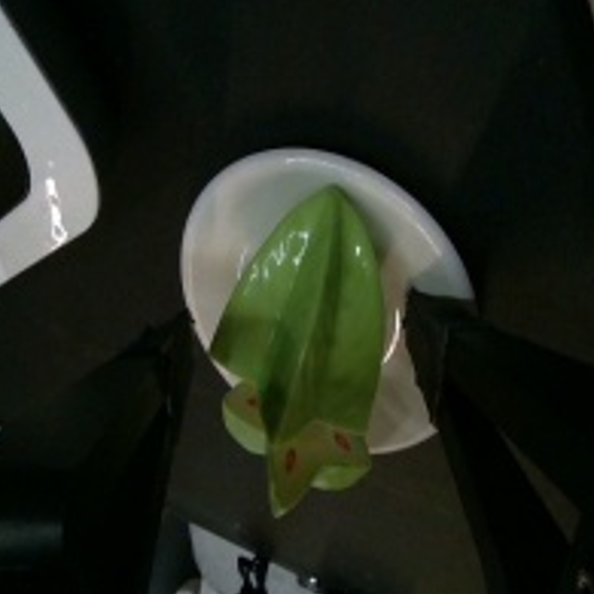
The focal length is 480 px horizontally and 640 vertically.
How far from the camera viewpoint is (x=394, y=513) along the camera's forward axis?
0.697 ft

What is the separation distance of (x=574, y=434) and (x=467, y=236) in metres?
0.06

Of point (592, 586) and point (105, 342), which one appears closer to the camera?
point (592, 586)

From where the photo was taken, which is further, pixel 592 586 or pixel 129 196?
pixel 129 196

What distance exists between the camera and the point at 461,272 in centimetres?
12.8

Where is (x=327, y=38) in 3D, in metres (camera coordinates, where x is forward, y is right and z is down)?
(0.114, 0.007, -0.047)

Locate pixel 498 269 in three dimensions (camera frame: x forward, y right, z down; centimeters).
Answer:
(13.2, 5.5, -0.6)

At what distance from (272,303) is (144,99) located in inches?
2.43

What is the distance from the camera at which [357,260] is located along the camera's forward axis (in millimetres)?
125

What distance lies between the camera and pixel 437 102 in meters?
0.11

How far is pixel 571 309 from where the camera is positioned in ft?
0.43

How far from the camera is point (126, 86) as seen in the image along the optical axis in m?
0.14

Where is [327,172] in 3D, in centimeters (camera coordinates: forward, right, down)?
(12.5, 0.8, -2.5)

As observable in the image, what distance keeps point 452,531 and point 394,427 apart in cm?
6.1

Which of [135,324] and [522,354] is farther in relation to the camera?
[135,324]

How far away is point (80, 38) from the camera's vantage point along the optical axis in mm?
136

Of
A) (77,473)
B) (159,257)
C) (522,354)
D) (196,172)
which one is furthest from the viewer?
(159,257)

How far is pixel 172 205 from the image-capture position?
16.0 cm

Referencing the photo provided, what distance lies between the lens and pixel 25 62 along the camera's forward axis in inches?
4.12

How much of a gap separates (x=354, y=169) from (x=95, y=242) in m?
0.11

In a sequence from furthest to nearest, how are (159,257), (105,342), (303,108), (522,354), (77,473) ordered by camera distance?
(105,342) → (159,257) → (303,108) → (522,354) → (77,473)

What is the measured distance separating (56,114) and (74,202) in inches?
0.77

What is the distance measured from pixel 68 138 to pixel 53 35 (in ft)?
0.07
